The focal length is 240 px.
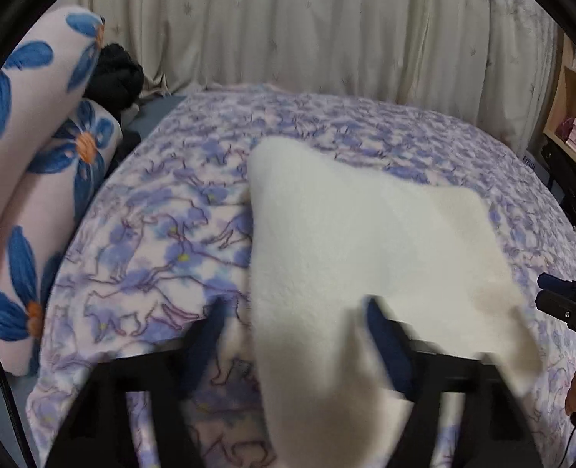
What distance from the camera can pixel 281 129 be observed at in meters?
0.51

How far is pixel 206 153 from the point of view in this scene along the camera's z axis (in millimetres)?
422

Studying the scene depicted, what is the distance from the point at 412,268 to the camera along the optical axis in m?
0.18

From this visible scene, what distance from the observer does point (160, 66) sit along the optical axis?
0.65m

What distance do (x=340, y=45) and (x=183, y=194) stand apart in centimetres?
87.3

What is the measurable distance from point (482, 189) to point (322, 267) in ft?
1.75

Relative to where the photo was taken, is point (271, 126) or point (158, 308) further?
point (271, 126)

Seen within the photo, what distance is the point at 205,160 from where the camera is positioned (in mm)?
404

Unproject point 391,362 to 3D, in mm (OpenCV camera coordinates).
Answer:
(39, 49, 74)

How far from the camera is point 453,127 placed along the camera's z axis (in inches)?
27.18

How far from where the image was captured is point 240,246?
0.29 m

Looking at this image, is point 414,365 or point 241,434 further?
point 241,434

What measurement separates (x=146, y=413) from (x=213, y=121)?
1.966ft

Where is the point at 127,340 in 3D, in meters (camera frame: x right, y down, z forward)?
(-0.179, 0.116, 0.198)

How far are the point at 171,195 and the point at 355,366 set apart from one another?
345 millimetres

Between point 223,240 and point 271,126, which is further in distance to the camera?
point 271,126

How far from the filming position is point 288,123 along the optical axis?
53.8 centimetres

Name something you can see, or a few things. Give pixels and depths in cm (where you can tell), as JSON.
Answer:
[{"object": "purple cat-print blanket", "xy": [160, 228], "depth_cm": 29.8}, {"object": "pale pleated curtain", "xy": [314, 29]}, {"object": "cream fleece garment", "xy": [356, 248], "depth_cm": 17.2}]
